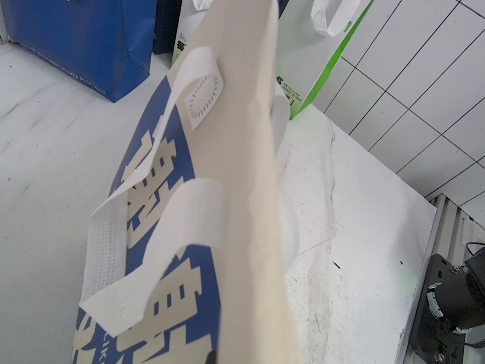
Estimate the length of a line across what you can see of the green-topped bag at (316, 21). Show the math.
Actual size ≈ 12.2 cm
Opposite edges: (287, 4), (348, 40)
Size in the image = √((348 − 287)² + (40 − 4)²) = 71 px
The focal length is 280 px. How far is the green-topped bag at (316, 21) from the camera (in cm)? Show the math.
Distance from the camera = focal length × actual size ÷ size in the image = 280 × 12.2 ÷ 71 = 48.1 cm
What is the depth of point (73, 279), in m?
0.274
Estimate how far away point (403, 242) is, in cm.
48.3
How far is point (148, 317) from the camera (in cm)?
12.4
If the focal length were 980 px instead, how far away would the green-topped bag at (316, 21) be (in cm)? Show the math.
Distance from the camera = focal length × actual size ÷ size in the image = 980 × 12.2 ÷ 71 = 168.4 cm
